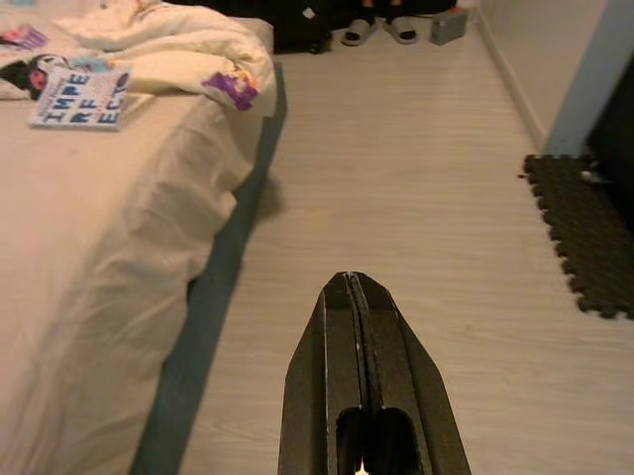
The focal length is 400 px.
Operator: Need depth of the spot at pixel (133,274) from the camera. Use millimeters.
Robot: 618 millimeters
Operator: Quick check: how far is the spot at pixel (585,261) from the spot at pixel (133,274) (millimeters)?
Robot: 1032 millimeters
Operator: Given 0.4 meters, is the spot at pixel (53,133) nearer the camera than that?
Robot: no
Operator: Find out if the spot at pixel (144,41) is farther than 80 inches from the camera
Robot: no
